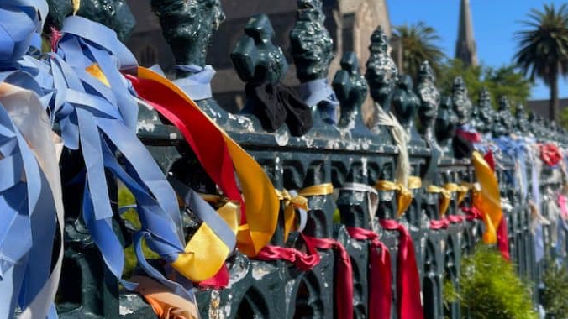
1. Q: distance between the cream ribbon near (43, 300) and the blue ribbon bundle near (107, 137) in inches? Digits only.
6.6
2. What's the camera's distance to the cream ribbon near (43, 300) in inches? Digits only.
28.6
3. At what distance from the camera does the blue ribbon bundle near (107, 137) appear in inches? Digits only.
32.8
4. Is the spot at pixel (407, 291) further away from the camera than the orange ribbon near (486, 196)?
no
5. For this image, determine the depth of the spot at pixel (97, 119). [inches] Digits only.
32.0
